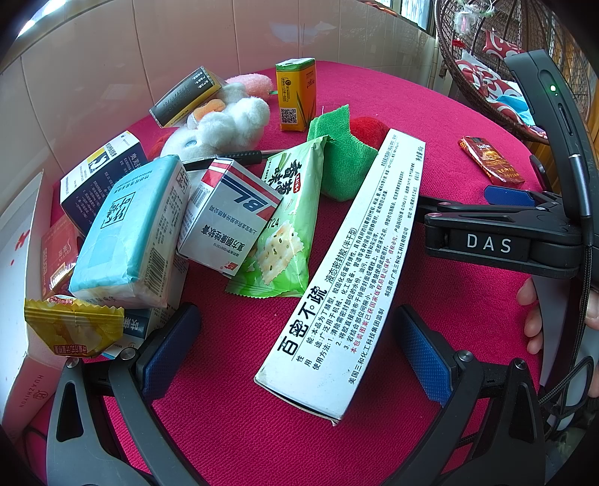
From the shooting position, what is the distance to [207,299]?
0.391 ft

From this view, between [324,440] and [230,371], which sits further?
[230,371]

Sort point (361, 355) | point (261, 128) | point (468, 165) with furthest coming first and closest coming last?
point (468, 165)
point (261, 128)
point (361, 355)

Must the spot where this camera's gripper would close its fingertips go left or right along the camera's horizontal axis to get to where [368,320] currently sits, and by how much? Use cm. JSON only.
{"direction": "right", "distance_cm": 2.4}

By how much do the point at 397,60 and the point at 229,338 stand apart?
1.445 metres

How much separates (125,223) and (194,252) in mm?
35

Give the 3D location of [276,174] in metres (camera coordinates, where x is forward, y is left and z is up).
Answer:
(0.126, 0.011, 0.040)

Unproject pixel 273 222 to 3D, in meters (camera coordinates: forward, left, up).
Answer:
(0.116, 0.012, 0.012)

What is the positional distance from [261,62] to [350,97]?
0.895ft

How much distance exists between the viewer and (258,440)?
7.7cm

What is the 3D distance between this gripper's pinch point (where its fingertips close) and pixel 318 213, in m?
0.063

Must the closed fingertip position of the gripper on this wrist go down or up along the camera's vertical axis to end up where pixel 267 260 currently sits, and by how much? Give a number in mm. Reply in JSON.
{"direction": "up", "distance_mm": 28}

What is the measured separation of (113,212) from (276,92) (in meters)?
0.258

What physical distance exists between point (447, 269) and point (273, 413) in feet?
0.433

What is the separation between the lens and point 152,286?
0.074 m

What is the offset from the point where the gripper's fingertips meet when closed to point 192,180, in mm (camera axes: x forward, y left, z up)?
(2, 65, 76)

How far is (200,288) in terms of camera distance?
4.84 inches

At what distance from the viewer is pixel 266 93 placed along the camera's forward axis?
0.248m

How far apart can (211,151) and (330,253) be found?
11.7 centimetres

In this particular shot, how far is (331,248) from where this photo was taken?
84mm

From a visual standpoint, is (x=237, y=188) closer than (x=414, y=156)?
Yes

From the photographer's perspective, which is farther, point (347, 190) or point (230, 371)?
point (347, 190)

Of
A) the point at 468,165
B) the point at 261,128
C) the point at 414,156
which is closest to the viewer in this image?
the point at 414,156

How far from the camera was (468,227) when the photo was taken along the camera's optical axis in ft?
0.268

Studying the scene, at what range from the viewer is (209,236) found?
0.335 feet

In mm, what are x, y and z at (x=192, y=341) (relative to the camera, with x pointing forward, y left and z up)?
(99, 51, -47)

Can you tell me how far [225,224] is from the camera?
0.105 m
